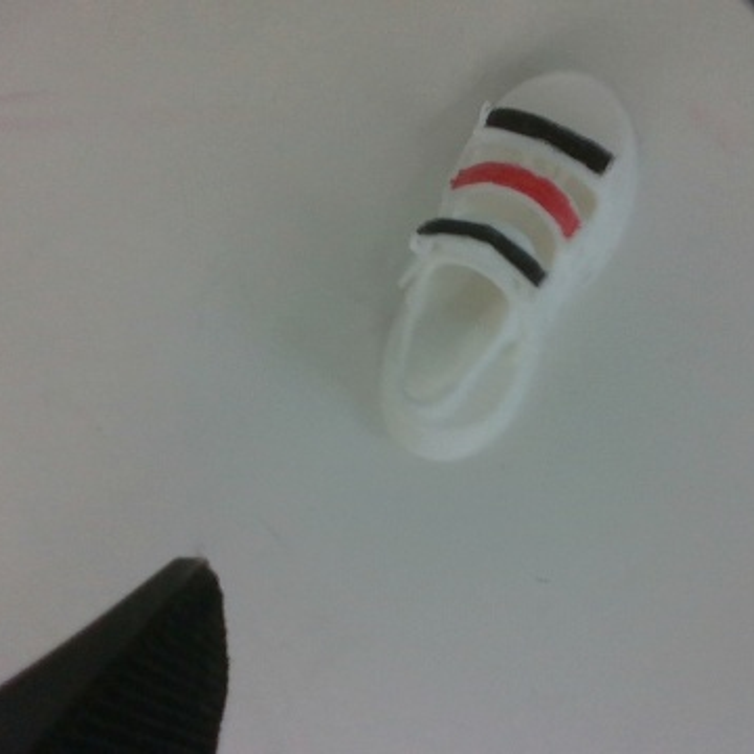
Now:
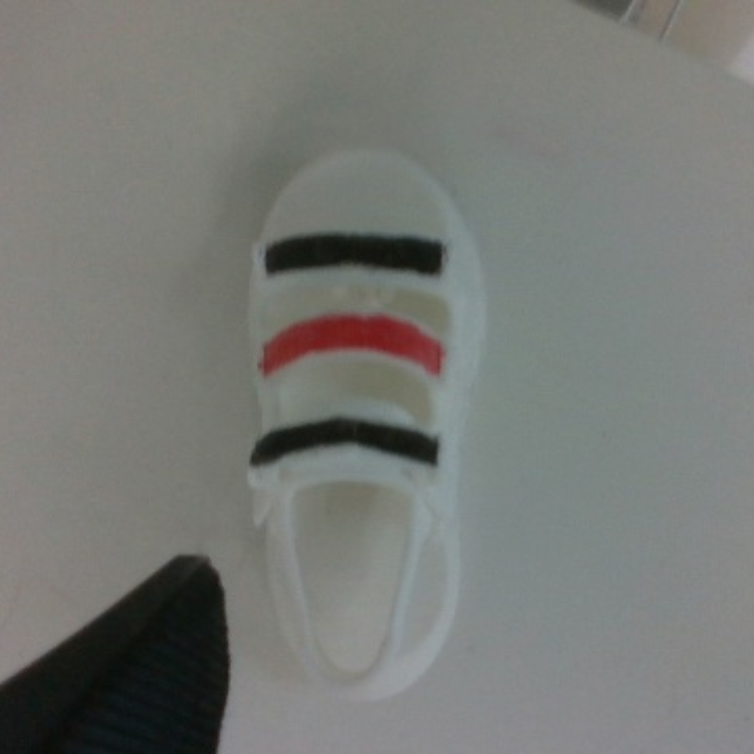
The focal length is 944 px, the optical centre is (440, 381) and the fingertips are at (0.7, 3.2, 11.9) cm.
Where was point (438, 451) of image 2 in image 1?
[544, 280]
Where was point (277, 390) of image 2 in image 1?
[456, 200]
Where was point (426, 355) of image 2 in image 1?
[566, 221]
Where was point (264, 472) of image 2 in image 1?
[423, 240]
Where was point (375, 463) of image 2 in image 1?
[499, 265]
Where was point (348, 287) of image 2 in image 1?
[535, 155]
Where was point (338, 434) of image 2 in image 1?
[483, 235]
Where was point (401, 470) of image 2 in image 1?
[513, 278]
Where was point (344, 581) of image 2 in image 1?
[439, 346]
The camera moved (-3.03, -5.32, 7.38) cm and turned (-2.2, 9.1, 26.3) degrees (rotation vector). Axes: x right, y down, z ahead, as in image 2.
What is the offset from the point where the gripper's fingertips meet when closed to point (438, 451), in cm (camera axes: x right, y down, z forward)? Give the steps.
Match in image 1: (544, 280)
Lens distortion: small
With the camera's turn undone = (544, 280) rotated by (2.2, -9.1, -26.3) degrees = (335, 243)
Shift in y = 243 - 451 = -208 px
Pixels from centre = 243 - 381 = -138 px
Depth = (focal length * move down - pixels from centre * move ahead) / shift = (944 * (-5.32) - (-138) * 7.38) / (-208) = (-5022.08 - (-1018.44)) / (-208) = -4003.64 / (-208) = 19.2 cm
Right of the camera = (x - centre x) * depth / focal length = (438 - 440) * 19.2 / 944 = 0.0 cm
Down from the camera = (y - centre y) * depth / focal length = (451 - 381) * 19.2 / 944 = 1.4 cm
Offset = (right, down, depth) - fingertips = (0.0, 1.4, 19.2) - (0.7, 3.2, 11.9) = (-0.7, -1.8, 7.3) cm
Would the fingertips close on that exact spot? no
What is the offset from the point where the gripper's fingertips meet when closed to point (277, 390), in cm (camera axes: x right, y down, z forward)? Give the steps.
Match in image 1: (456, 200)
Lens distortion: small
With the camera's turn undone = (456, 200) rotated by (2.2, -9.1, -26.3) degrees = (217, 206)
Shift in y = 206 - 390 = -184 px
Pixels from centre = 206 - 381 = -175 px
Depth = (focal length * move down - pixels from centre * move ahead) / shift = (944 * (-5.32) - (-175) * 7.38) / (-184) = (-5022.08 - (-1291.5)) / (-184) = -3730.58 / (-184) = 20.3 cm
Right of the camera = (x - centre x) * depth / focal length = (277 - 440) * 20.3 / 944 = -3.5 cm
Down from the camera = (y - centre y) * depth / focal length = (390 - 381) * 20.3 / 944 = 0.2 cm
Offset = (right, down, depth) - fingertips = (-3.5, 0.2, 20.3) - (0.7, 3.2, 11.9) = (-4.2, -3.0, 8.4) cm
Would the fingertips close on that exact spot? no
